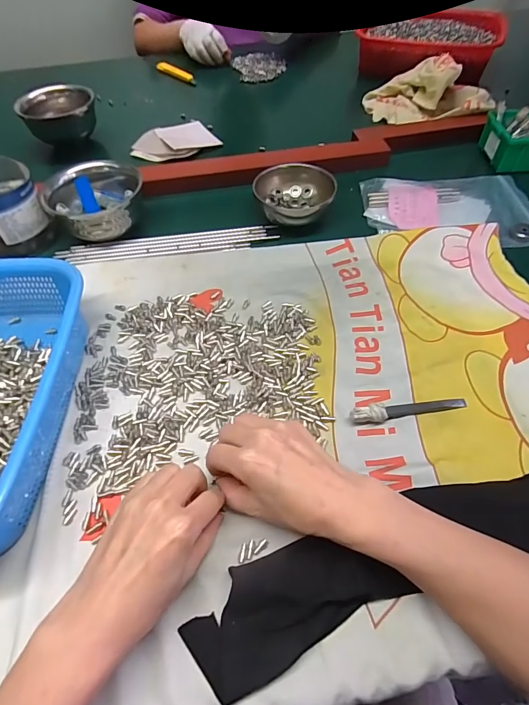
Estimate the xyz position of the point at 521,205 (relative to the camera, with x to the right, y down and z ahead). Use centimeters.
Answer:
(35.1, -20.0, 52.4)

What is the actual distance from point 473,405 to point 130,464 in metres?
0.312

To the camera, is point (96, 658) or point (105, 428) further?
point (105, 428)

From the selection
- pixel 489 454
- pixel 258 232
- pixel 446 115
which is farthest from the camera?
pixel 446 115

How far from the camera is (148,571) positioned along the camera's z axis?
226 millimetres

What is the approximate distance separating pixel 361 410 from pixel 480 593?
151 mm

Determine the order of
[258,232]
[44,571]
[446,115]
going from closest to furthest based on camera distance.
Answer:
[44,571], [258,232], [446,115]

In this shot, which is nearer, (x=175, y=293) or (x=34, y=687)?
(x=34, y=687)

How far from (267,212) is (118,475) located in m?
0.360

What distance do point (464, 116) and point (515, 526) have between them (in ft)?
2.109

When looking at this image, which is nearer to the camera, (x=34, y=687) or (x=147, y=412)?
(x=34, y=687)

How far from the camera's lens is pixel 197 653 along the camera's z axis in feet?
0.833

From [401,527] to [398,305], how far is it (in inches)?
10.03

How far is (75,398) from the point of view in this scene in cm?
37.4

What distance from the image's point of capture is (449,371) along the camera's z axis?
377 mm

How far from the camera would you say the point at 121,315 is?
43.9 cm

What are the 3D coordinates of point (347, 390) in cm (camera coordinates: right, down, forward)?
(8.0, 3.7, 37.1)

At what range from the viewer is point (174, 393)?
14.70 inches

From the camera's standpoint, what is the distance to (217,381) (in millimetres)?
379

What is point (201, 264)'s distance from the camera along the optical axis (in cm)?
47.6

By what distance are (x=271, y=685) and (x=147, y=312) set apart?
0.350m

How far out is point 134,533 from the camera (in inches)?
9.40

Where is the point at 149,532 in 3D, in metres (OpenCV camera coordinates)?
(-0.071, 0.111, 0.237)
